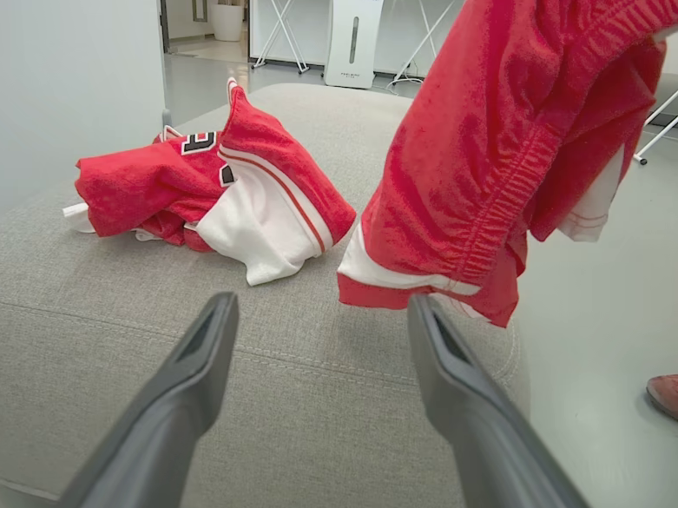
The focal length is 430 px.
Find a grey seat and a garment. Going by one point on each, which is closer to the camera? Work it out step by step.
Grey seat: at (61, 306), depth ~ 32.6 cm
Garment: at (516, 137), depth ~ 19.0 cm
Depths: 19.0 < 32.6
Closer: garment
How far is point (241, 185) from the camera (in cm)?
32.5
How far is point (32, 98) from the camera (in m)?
0.778
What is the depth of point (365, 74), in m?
2.857
